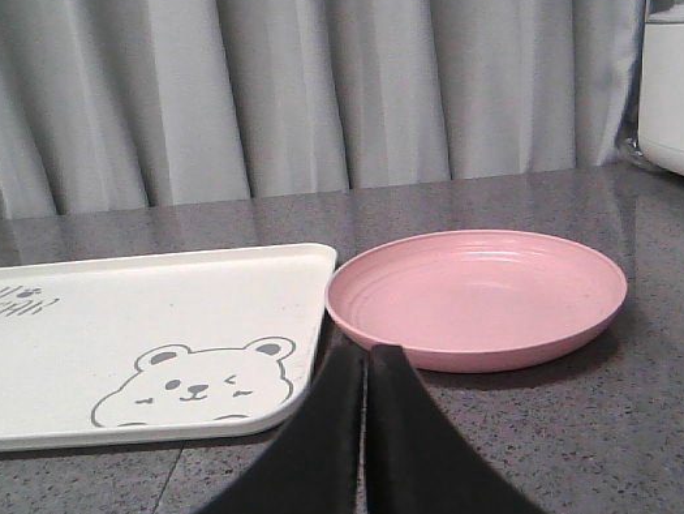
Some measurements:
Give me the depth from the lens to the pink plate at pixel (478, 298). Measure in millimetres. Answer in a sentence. From the lens, the pink plate at pixel (478, 298) is about 456 mm away.
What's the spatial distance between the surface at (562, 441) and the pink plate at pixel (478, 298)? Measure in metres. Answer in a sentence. Measured in 3D, the distance from the surface at (562, 441) to the pink plate at pixel (478, 298) is 0.153 m.
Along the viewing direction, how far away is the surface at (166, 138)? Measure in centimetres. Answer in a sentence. In this image, the depth of the surface at (166, 138) is roughly 81.0 cm.
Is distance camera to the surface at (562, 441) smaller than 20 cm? no
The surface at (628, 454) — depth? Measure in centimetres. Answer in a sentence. The camera is separated from the surface at (628, 454) by 30.2 cm.
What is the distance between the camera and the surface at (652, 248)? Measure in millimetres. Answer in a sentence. The camera sees the surface at (652, 248) at a depth of 526 mm.
